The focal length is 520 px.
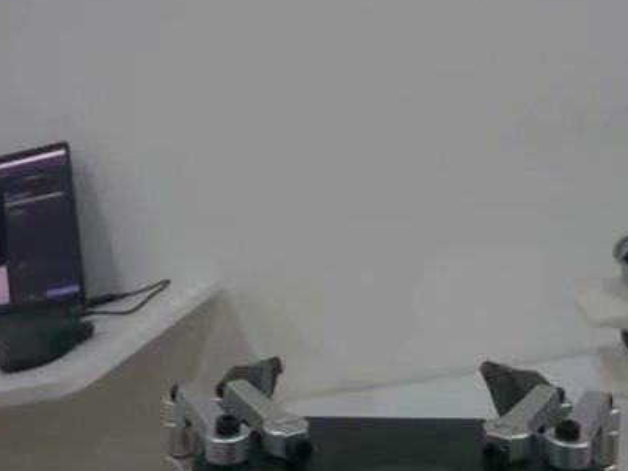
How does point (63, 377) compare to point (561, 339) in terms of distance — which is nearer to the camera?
point (63, 377)

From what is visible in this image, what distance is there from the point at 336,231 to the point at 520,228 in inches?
10.39

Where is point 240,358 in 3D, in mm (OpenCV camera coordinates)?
(-113, 194, 826)

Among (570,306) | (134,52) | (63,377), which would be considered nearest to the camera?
(63,377)

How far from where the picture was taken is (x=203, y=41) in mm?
775

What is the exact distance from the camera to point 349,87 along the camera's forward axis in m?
0.735

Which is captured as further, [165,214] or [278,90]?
[165,214]

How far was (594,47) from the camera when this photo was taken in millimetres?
656

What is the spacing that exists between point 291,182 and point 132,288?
1.021 feet

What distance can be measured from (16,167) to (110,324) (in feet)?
1.090

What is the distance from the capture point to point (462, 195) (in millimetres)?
719

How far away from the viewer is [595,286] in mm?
413

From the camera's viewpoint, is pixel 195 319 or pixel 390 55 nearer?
pixel 390 55

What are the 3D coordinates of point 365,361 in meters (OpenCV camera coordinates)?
(0.079, 0.192, 0.781)

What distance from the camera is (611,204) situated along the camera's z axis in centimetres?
67.5

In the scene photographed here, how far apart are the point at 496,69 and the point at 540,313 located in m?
0.348

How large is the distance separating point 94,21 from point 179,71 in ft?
0.500

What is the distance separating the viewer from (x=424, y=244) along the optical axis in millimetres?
739

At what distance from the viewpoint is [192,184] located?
807 millimetres

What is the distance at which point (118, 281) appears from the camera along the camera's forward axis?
85.5 centimetres

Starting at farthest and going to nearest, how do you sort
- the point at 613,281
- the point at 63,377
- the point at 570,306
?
the point at 570,306 > the point at 63,377 > the point at 613,281

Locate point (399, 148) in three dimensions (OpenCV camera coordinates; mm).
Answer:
(123, -124, 730)

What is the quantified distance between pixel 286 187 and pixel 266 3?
0.859 ft
